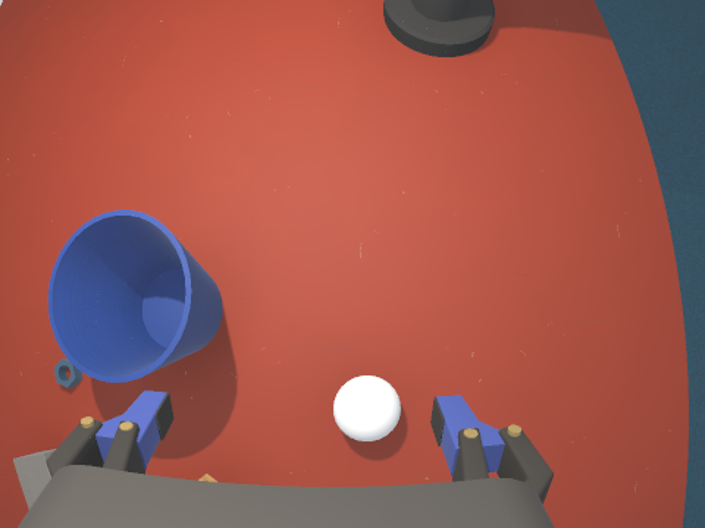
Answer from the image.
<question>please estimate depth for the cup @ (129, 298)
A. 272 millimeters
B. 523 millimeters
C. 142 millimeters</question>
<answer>A.</answer>
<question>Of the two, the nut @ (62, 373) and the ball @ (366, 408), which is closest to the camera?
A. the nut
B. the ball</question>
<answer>B.</answer>
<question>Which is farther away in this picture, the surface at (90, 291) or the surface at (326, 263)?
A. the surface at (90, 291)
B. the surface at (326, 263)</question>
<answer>B.</answer>
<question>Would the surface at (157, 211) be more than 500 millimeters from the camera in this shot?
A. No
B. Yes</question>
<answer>A.</answer>
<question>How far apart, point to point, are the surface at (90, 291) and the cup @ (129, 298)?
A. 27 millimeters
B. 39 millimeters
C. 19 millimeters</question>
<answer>B.</answer>
